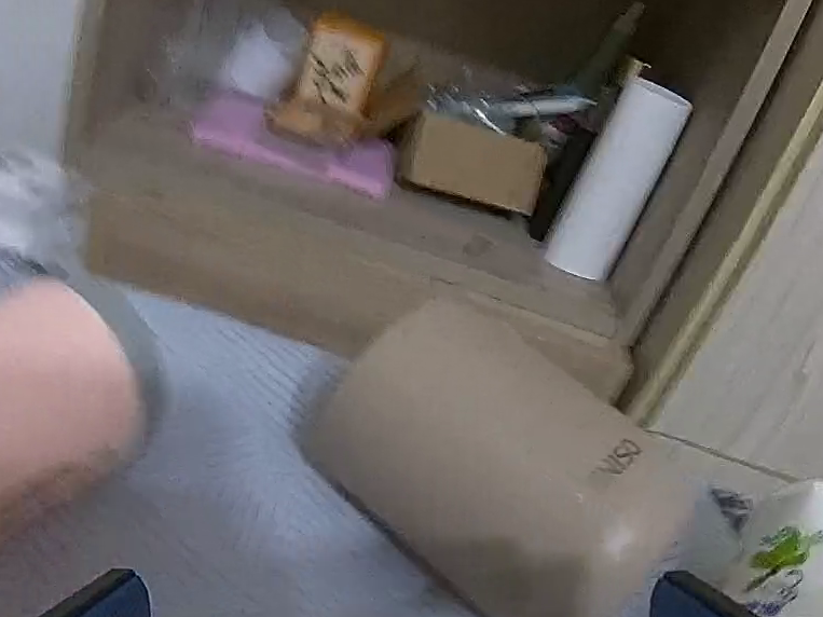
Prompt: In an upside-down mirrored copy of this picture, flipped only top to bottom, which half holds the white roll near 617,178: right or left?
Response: right

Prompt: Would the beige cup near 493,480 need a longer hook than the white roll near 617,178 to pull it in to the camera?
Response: no

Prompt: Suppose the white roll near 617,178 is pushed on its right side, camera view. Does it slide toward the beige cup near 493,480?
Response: yes

